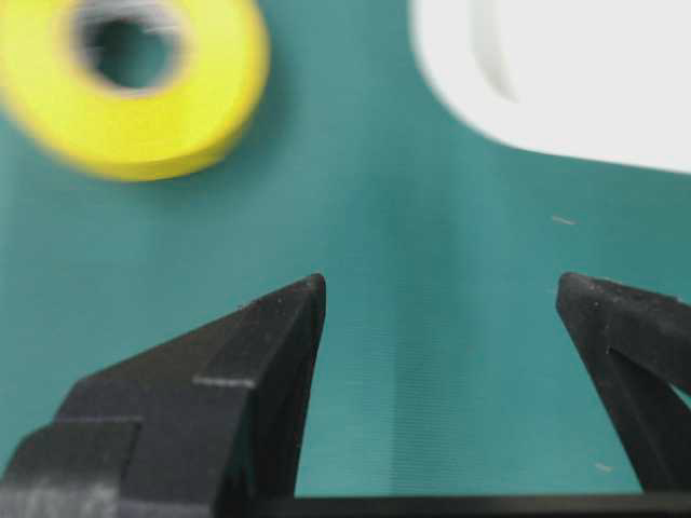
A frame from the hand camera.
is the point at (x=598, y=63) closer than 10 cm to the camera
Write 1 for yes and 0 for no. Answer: 0
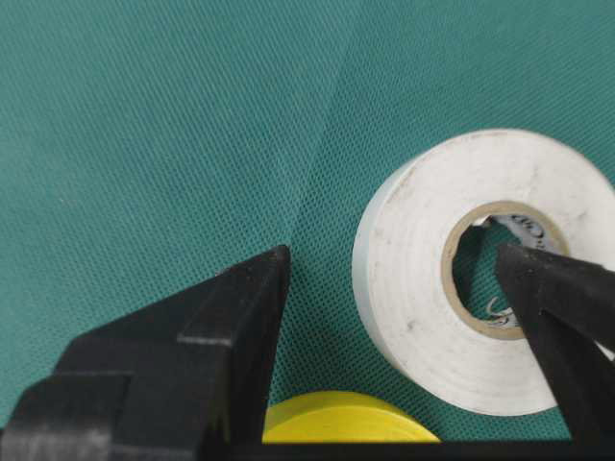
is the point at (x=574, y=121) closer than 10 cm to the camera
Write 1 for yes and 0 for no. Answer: 0
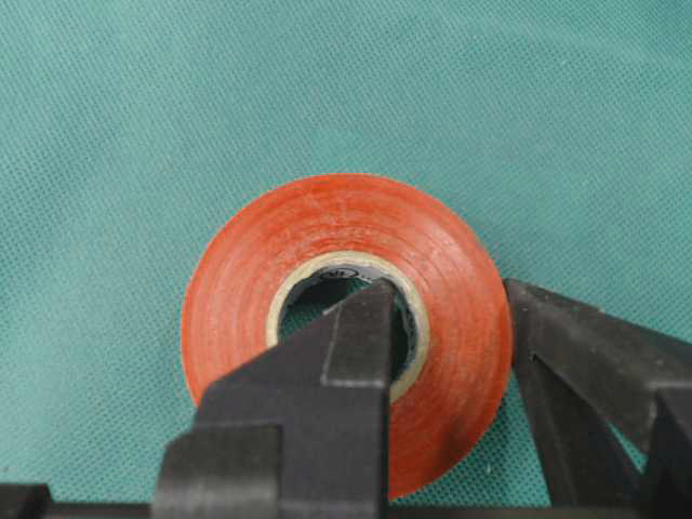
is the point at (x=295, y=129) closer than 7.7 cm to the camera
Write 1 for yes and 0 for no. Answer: 0
